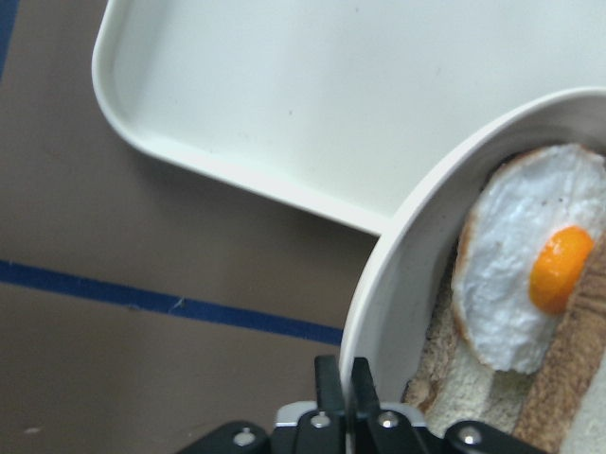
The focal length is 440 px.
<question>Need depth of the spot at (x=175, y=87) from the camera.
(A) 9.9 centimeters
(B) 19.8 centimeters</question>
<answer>B</answer>
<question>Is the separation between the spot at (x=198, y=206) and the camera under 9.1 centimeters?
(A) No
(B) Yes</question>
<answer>A</answer>
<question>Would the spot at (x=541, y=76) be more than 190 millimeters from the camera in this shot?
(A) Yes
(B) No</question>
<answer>A</answer>
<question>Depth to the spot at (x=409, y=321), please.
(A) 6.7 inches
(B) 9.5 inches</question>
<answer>A</answer>
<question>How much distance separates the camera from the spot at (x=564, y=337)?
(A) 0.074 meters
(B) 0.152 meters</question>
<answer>B</answer>
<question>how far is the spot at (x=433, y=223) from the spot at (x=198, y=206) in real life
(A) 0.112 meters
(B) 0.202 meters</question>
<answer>A</answer>
